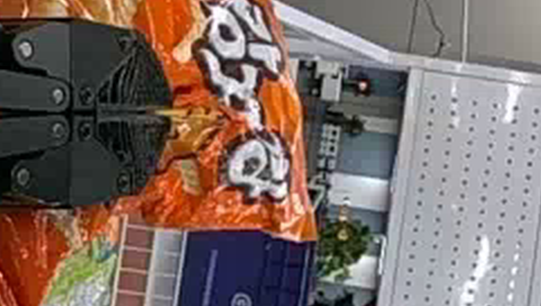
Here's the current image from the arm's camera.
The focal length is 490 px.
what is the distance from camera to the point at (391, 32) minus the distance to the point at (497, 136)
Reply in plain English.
Roughly 157.5 cm farther from the camera.
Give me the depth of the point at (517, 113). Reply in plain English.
The camera is 54.9 cm from the point at (517, 113).
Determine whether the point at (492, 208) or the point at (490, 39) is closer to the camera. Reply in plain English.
The point at (492, 208), I think.
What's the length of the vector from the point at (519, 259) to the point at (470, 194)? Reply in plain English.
I'd say 9.9 cm.
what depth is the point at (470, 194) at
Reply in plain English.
About 56.3 cm.
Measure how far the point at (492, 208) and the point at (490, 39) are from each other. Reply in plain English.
Roughly 176.0 cm.
